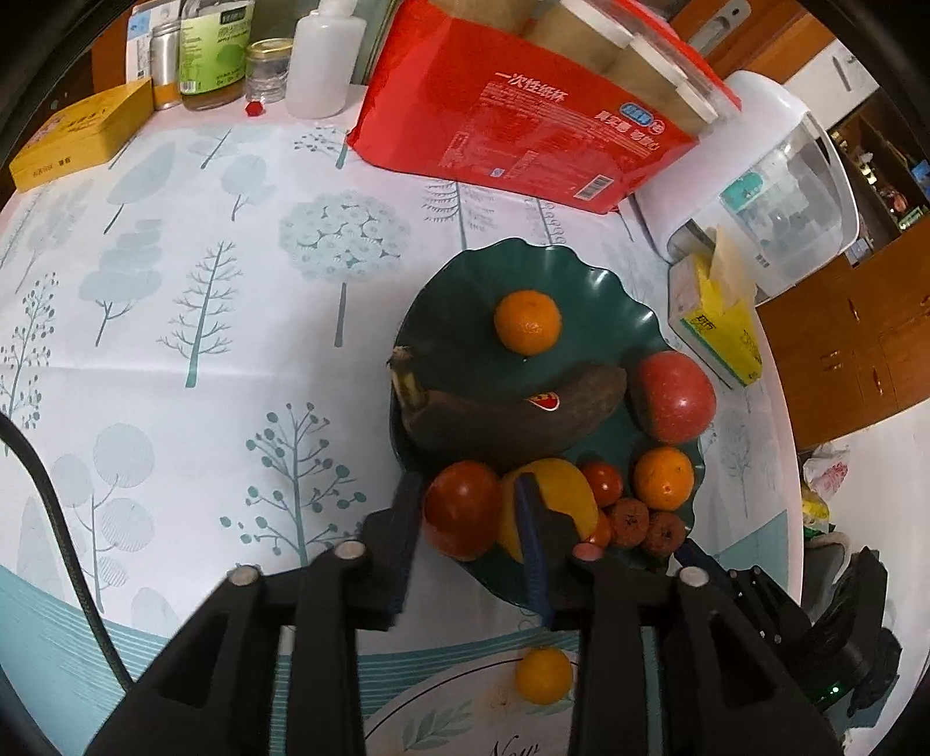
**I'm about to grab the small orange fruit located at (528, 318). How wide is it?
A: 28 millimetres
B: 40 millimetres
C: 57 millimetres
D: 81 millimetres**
B

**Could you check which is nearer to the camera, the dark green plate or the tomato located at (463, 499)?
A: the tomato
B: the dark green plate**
A

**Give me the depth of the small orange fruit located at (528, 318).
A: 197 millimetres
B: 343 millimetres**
A

